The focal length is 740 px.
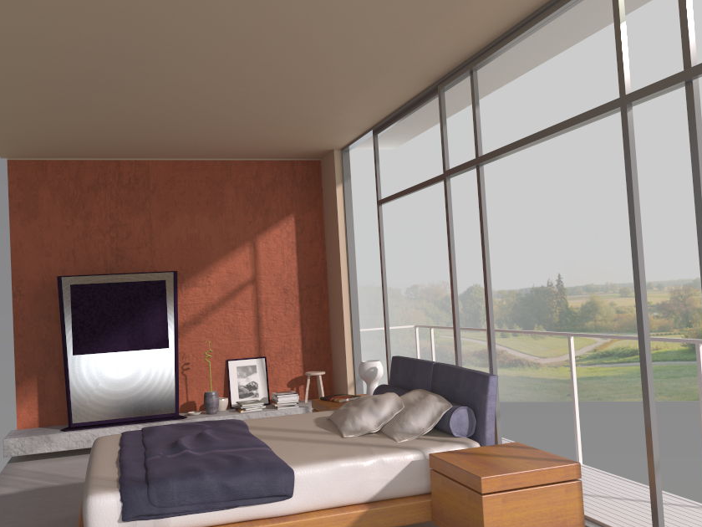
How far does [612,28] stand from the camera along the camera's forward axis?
23.4m

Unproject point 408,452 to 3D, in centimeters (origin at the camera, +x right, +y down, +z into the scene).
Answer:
(33, 108, 424)

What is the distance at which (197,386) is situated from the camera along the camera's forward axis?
845 centimetres

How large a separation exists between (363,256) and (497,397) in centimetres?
2115

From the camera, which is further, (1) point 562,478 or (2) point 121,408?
(2) point 121,408

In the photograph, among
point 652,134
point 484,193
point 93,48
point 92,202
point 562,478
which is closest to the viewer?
point 562,478

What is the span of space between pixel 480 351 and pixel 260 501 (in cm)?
2155

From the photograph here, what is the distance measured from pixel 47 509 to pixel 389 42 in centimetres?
426

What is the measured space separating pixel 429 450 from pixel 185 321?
481 cm

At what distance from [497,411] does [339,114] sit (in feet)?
10.2

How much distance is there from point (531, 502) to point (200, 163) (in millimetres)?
6091

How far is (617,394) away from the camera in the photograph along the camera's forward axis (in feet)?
76.1

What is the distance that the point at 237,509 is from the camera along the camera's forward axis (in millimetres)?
3914

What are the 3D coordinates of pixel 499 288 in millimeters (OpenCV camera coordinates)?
(4945, 822, 24652)

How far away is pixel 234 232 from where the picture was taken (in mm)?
8683

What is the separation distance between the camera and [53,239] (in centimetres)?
809

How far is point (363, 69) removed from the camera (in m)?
5.57

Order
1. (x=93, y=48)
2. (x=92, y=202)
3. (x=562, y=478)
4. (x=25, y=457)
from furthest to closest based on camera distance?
(x=92, y=202)
(x=25, y=457)
(x=93, y=48)
(x=562, y=478)

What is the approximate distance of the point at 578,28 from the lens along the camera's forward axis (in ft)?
16.1

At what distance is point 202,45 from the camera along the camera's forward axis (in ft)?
15.9

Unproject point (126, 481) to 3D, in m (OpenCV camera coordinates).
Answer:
(-1.16, 1.12, 3.85)

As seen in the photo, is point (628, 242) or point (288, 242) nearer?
point (288, 242)
